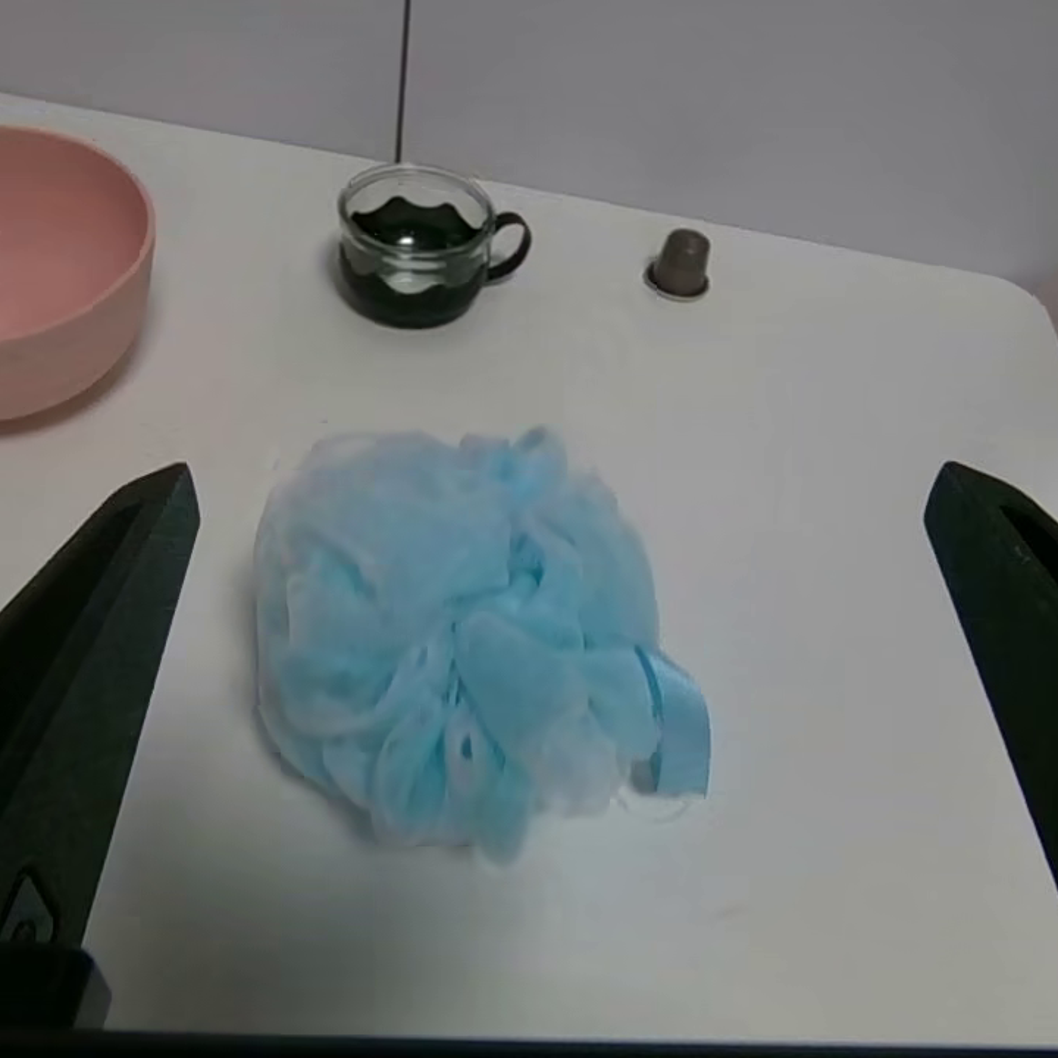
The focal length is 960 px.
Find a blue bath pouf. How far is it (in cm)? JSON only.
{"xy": [460, 631], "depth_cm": 25.8}
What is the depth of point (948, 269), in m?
0.566
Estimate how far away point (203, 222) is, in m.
0.514
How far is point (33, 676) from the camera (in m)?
0.085
